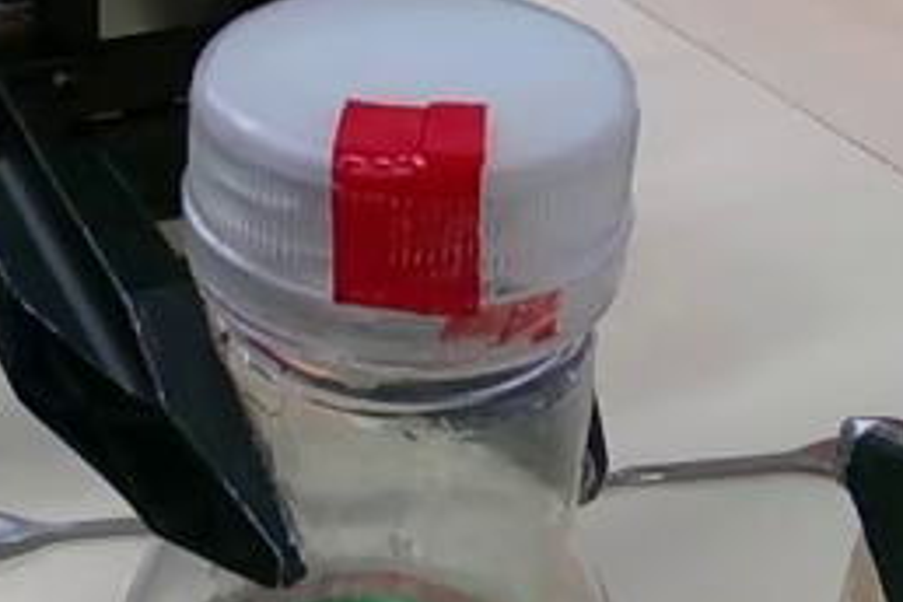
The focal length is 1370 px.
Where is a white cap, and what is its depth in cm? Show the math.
Pixel: (470, 267)
Opposite edges: (191, 164), (628, 187)
Apparent size = √((628 - 191)² + (187 - 164)²) = 438 px
Real size ≈ 3.4 cm
Distance from the camera = focal length × real size / apparent size = 1370 × 3.4 / 438 = 10.6 cm
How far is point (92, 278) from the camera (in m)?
0.143
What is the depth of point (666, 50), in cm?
52.2
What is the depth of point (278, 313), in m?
0.110
